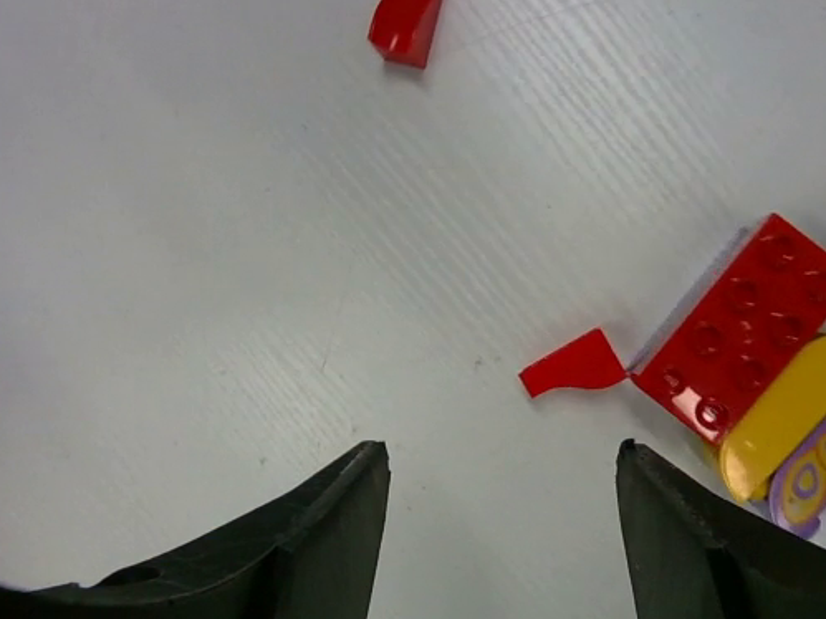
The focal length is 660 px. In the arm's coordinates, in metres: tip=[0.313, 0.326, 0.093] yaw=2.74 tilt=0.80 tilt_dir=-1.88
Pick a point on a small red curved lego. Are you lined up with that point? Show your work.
Small red curved lego: at (408, 12)
Going straight down, the gripper lands at: (526, 407)
Gap right in the image ≈ -0.038 m
Gap up in the image ≈ 0.133 m
Image right, in the arm's axes = (cos(yaw), sin(yaw)) = (cos(2.74), sin(2.74)) = (-0.920, 0.391)
Image up, in the arm's axes = (-sin(yaw), cos(yaw)) = (-0.391, -0.920)
Move = gap right × image right + gap up × image up = -0.038 × (-0.920, 0.391) + 0.133 × (-0.391, -0.920) = (-0.017, -0.137) m
Goal = tip + move = (0.313, 0.326) + (-0.017, -0.137) = (0.296, 0.189) m
Length of the move = √((-0.017)² + (-0.137)²) = 0.138 m
Lined up (within 0.02 m)? 0.138 ≥ 0.02, so no
